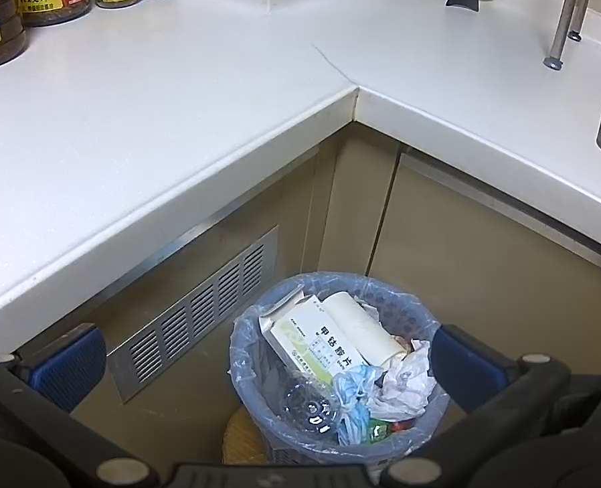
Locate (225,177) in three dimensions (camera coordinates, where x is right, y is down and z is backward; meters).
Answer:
(-0.055, -0.049, -0.363)

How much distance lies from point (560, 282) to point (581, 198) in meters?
0.104

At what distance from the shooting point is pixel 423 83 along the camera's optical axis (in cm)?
49.4

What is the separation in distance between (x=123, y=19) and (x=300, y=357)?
1.529 feet

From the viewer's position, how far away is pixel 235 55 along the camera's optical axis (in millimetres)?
501

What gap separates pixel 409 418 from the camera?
0.498 m

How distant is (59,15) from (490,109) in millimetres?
529

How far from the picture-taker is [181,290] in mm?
421

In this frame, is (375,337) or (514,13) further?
(514,13)

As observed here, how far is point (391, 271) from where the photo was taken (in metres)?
0.598

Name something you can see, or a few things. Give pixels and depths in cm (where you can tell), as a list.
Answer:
- paper roll (360, 327): 56.6 cm
- clear plastic bottle (310, 410)
- blue trash bin (410, 437)
- white-and-green carton (316, 340): 53.4 cm

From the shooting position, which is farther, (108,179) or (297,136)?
(297,136)

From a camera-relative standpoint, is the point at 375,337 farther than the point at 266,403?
Yes

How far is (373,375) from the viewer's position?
1.693 ft

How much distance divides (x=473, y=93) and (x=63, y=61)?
441mm

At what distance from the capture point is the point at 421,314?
22.93 inches

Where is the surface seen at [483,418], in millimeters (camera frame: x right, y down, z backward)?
(30, 29, -75)

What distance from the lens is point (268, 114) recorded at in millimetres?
417
